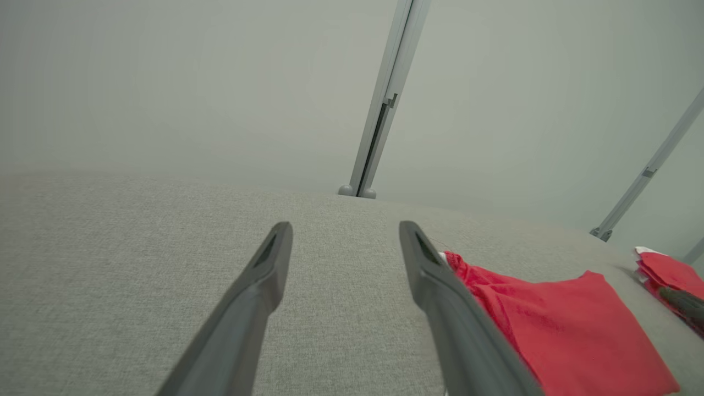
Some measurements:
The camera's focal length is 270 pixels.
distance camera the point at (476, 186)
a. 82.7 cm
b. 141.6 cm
a
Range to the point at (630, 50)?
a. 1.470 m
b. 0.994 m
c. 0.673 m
c
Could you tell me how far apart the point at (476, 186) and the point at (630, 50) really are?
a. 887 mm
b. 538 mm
b
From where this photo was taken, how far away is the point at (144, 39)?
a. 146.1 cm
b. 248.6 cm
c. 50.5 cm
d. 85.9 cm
c
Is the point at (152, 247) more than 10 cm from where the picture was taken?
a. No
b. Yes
b
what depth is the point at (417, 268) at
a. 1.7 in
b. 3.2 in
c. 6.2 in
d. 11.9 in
b
